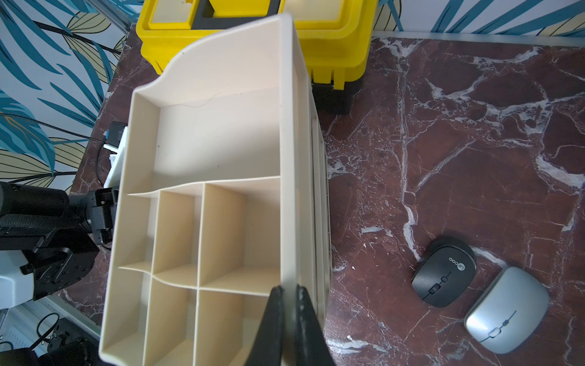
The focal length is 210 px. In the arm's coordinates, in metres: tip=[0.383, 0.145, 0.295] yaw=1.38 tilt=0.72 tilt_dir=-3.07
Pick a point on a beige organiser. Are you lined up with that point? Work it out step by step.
Beige organiser: at (187, 207)
Going straight down, the gripper lands at: (324, 249)
Gap right in the picture: about -0.094 m
Gap up in the picture: about 0.045 m
Picture right, in the arm's axes = (cos(yaw), sin(yaw)) = (cos(1.38), sin(1.38)) = (0.190, 0.982)
Picture up, in the arm's axes = (-sin(yaw), cos(yaw)) = (-0.982, 0.190)
Move = gap right * picture right + gap up * picture up = -0.094 * (0.190, 0.982) + 0.045 * (-0.982, 0.190) = (-0.062, -0.084) m
Target = tip + move = (0.383, 0.145) + (-0.062, -0.084) = (0.321, 0.061) m
Length of the move = sqrt((-0.062)^2 + (-0.084)^2) = 0.104 m
Lined up (within 0.02 m)? 0.104 >= 0.02, so no
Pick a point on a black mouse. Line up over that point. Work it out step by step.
Black mouse: at (445, 272)
Going straight down, the gripper lands at: (324, 249)
Gap right in the picture: about 0.173 m
Gap up in the picture: about -0.024 m
Picture right, in the arm's axes = (cos(yaw), sin(yaw)) = (cos(1.38), sin(1.38)) = (0.190, 0.982)
Picture up, in the arm's axes = (-sin(yaw), cos(yaw)) = (-0.982, 0.190)
Move = gap right * picture right + gap up * picture up = 0.173 * (0.190, 0.982) + (-0.024) * (-0.982, 0.190) = (0.056, 0.165) m
Target = tip + move = (0.383, 0.145) + (0.056, 0.165) = (0.439, 0.310) m
Length of the move = sqrt(0.056^2 + 0.165^2) = 0.174 m
Already lined up (within 0.02 m)? 0.174 >= 0.02, so no
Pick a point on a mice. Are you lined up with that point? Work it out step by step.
Mice: at (504, 317)
Going straight down, the gripper lands at: (324, 249)
Gap right in the picture: about 0.238 m
Gap up in the picture: about -0.073 m
Picture right, in the arm's axes = (cos(yaw), sin(yaw)) = (cos(1.38), sin(1.38)) = (0.190, 0.982)
Picture up, in the arm's axes = (-sin(yaw), cos(yaw)) = (-0.982, 0.190)
Move = gap right * picture right + gap up * picture up = 0.238 * (0.190, 0.982) + (-0.073) * (-0.982, 0.190) = (0.117, 0.220) m
Target = tip + move = (0.383, 0.145) + (0.117, 0.220) = (0.500, 0.365) m
Length of the move = sqrt(0.117^2 + 0.220^2) = 0.249 m
Lined up (within 0.02 m)? 0.249 >= 0.02, so no
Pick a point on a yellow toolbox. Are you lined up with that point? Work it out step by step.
Yellow toolbox: at (332, 23)
Going straight down, the gripper lands at: (324, 249)
Gap right in the picture: about 0.027 m
Gap up in the picture: about 0.243 m
Picture right, in the arm's axes = (cos(yaw), sin(yaw)) = (cos(1.38), sin(1.38)) = (0.190, 0.982)
Picture up, in the arm's axes = (-sin(yaw), cos(yaw)) = (-0.982, 0.190)
Move = gap right * picture right + gap up * picture up = 0.027 * (0.190, 0.982) + 0.243 * (-0.982, 0.190) = (-0.233, 0.073) m
Target = tip + move = (0.383, 0.145) + (-0.233, 0.073) = (0.150, 0.218) m
Length of the move = sqrt((-0.233)^2 + 0.073^2) = 0.244 m
Lined up (within 0.02 m)? 0.244 >= 0.02, so no
